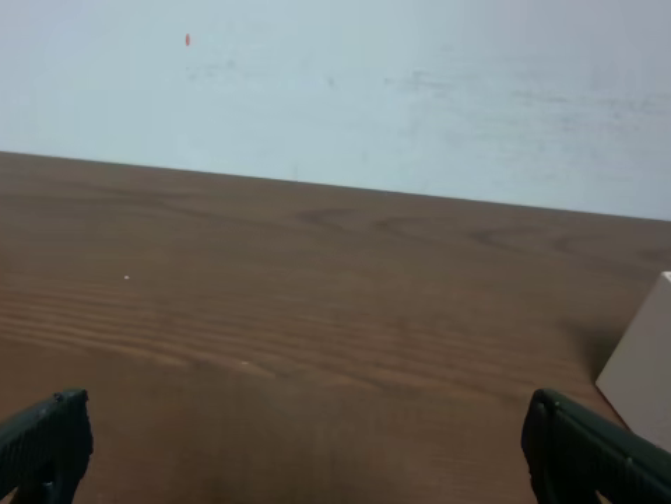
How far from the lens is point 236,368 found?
32.0 cm

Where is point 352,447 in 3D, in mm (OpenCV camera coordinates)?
(10, 119, 279)

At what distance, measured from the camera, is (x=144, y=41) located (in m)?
0.51

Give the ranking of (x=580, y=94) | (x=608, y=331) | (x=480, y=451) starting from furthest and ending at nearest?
(x=580, y=94)
(x=608, y=331)
(x=480, y=451)

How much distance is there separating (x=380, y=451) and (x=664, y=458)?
23.0 cm

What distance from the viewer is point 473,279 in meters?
0.46

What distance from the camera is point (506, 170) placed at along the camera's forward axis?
1.937 feet

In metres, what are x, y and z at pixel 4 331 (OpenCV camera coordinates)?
(-0.249, 0.060, 0.321)

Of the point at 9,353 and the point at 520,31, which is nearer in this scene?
the point at 9,353

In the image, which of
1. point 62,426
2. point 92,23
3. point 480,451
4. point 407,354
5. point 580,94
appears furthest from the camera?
point 580,94

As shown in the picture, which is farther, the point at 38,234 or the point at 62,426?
the point at 38,234

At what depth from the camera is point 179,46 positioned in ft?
1.68

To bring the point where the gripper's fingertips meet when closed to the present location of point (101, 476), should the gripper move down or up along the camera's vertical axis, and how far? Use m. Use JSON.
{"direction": "down", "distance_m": 0.090}

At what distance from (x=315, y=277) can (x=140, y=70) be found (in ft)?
1.11

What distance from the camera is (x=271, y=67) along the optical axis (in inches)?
20.58

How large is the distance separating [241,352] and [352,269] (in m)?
0.15

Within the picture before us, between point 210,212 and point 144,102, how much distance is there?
0.563ft

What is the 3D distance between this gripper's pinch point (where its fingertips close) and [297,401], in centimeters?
21.9

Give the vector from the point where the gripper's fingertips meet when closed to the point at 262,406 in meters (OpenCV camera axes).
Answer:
(-0.040, 0.068, 0.201)

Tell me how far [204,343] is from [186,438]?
83 mm

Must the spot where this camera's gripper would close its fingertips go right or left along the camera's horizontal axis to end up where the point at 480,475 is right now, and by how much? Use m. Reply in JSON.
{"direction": "right", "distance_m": 0.094}

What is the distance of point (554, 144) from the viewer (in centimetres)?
57.1

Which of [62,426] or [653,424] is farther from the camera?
[653,424]

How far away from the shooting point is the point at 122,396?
0.937 feet

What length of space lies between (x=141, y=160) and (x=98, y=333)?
331 mm

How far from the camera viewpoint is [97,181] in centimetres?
55.2

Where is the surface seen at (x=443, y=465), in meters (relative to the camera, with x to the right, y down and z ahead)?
(0.065, 0.128, 0.277)
